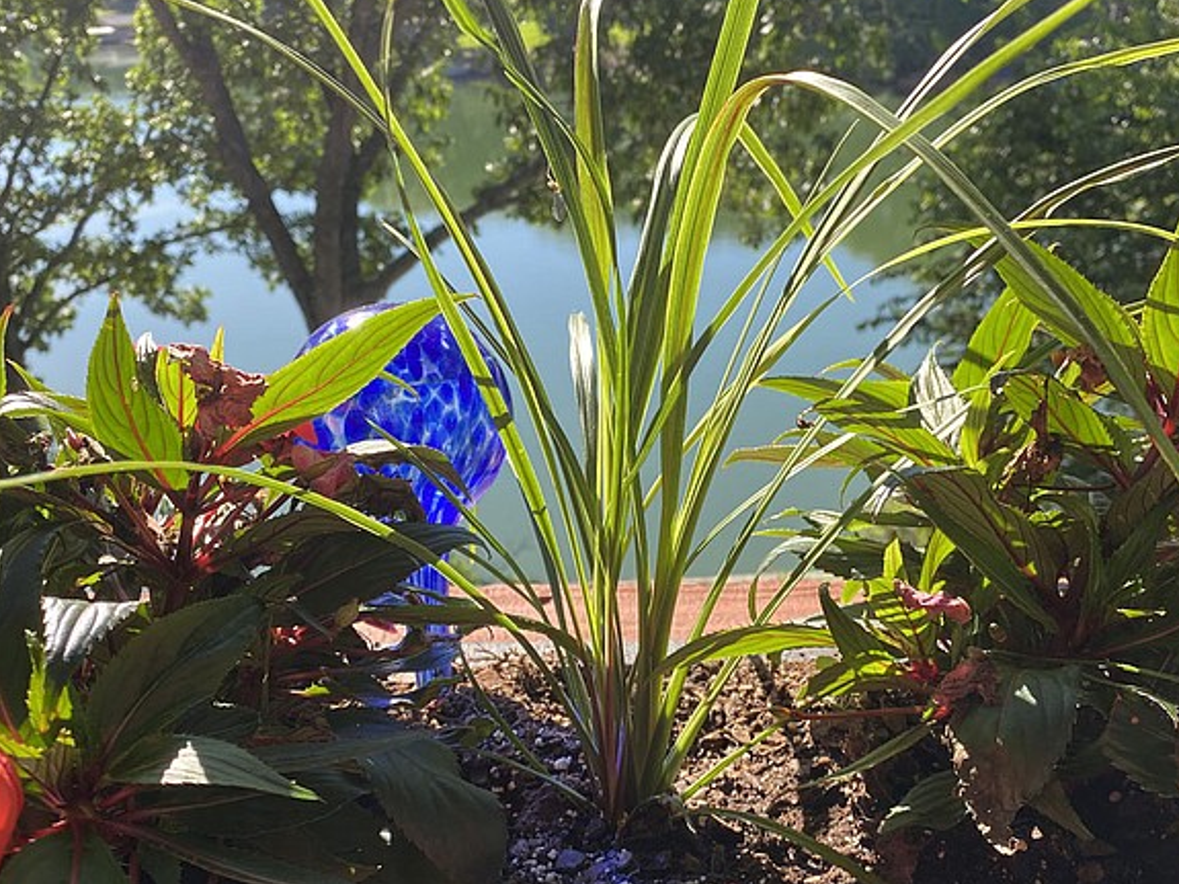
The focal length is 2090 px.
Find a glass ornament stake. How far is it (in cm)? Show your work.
Pixel: (423, 421)
Edge pixels: (390, 302), (448, 671)
Apparent size = sqrt((448 - 390)^2 + (671 - 302)^2) = 374 px
Real size ≈ 15.5 cm
Distance = focal length * real size / apparent size = 2090 * 15.5 / 374 = 86.6 cm
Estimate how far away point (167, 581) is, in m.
0.735
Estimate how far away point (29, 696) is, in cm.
65.9
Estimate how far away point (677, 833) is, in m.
0.789
